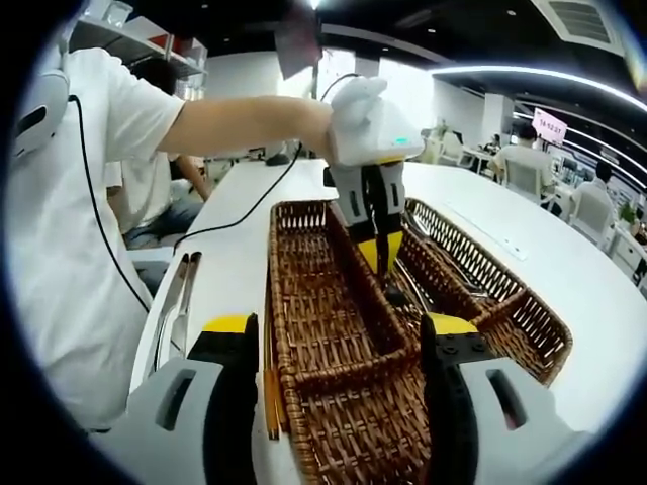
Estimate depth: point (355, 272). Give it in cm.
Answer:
Around 21.6 centimetres.
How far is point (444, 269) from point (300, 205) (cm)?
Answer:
It comes to 21.8 centimetres.
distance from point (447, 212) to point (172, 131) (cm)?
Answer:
Roughly 55.6 centimetres.
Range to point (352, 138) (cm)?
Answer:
16.2 centimetres from the camera.
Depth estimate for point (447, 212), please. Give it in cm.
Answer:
Close to 46.1 centimetres.
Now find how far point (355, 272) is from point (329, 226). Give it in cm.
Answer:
roughly 11.5 centimetres
